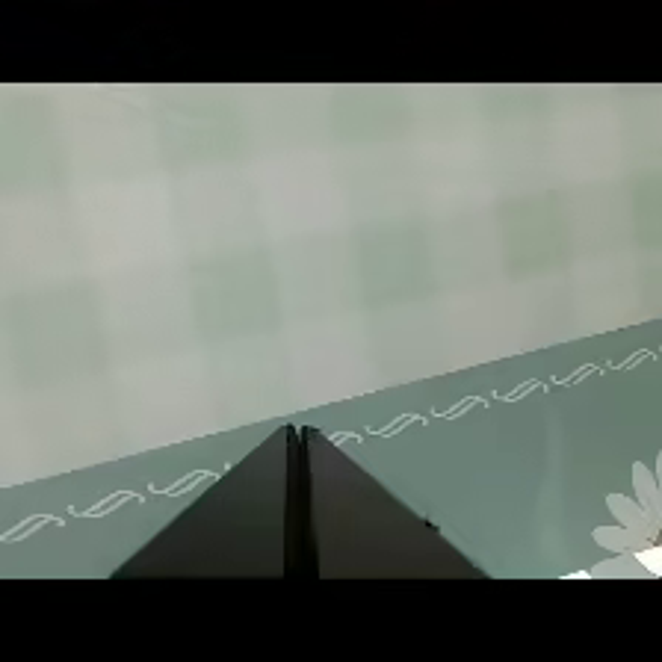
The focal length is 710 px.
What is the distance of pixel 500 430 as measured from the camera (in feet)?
1.19

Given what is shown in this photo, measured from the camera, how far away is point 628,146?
366 mm

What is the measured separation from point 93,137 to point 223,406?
5.03 inches

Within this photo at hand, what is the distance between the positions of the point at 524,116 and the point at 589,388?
5.67 inches

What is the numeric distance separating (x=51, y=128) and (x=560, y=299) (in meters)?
0.25

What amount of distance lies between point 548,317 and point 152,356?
7.84 inches

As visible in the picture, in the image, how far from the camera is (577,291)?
0.37 metres

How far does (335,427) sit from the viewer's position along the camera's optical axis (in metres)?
0.34

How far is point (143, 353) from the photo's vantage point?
30.9cm

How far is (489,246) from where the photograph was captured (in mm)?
350

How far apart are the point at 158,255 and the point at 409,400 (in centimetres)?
13.8

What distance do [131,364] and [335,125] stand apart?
0.14m

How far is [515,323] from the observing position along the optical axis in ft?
1.18

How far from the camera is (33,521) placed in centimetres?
30.4

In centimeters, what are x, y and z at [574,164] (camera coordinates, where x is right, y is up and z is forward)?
(13.4, 9.0, 35.8)

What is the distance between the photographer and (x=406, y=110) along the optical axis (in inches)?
12.97

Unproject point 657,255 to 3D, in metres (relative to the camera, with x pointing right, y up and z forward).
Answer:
(0.186, 0.046, 0.378)

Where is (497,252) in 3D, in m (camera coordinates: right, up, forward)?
(0.094, 0.045, 0.352)
